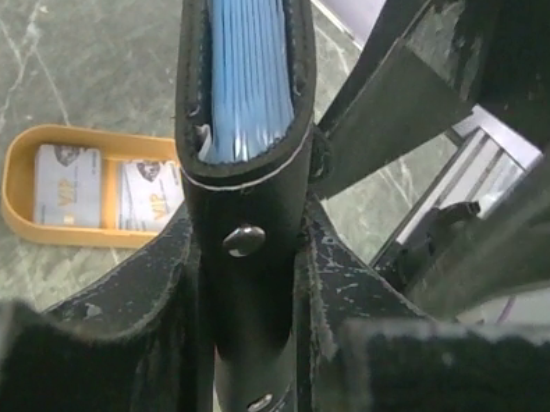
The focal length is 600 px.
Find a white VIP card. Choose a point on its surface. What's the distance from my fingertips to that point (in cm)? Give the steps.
Where the fingertips would meet: at (264, 197), depth ≈ 14.9 cm
White VIP card: at (67, 164), depth ≈ 55.6 cm
Forward = object depth − fingertip depth = 55.6 − 14.9 = 40.7 cm
Right of the fingertips ≈ -20.0 cm
Down from the fingertips ≈ 1.8 cm
Distance = √(forward² + right² + down²) = √(40.7² + (-20.0)² + 1.8²) = 45.4 cm
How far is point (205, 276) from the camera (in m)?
0.088
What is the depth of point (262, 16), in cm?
10.6
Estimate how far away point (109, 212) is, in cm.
56.0
